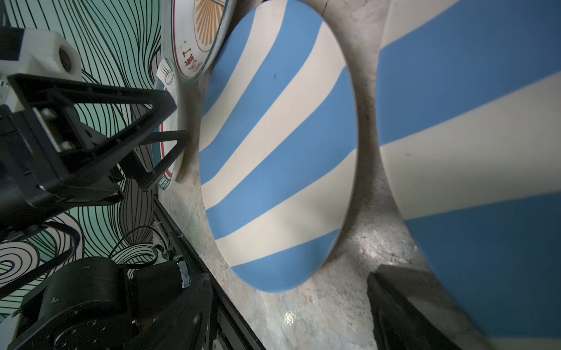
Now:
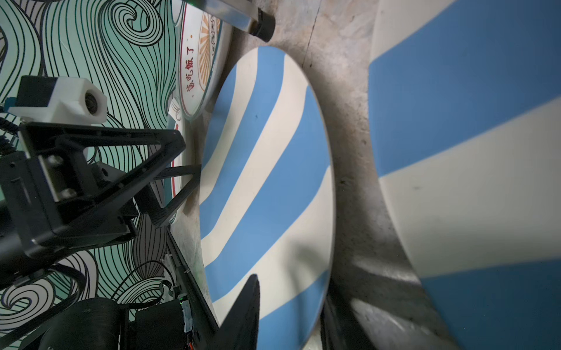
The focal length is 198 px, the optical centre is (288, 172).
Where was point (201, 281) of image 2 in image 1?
[197, 244]
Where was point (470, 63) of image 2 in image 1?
[460, 57]
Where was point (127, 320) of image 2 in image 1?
[126, 277]
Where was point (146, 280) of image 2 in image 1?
[135, 245]
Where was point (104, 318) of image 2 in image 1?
[105, 275]
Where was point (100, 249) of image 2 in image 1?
[84, 214]
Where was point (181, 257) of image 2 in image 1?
[172, 224]
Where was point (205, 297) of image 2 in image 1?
[202, 257]
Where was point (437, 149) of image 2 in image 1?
[427, 124]
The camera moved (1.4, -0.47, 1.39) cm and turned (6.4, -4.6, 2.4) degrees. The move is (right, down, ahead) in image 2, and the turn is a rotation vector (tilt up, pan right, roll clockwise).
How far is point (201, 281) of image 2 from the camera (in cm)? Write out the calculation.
Match in image 1: (197, 244)
Lens distortion: small, but non-square pixels can throw off triangulation
Estimated depth ≈ 26.6 cm
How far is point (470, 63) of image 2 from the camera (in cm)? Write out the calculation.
Match in image 1: (460, 57)
Lens distortion: small, but non-square pixels can throw off triangulation
Estimated depth ≈ 5.2 cm
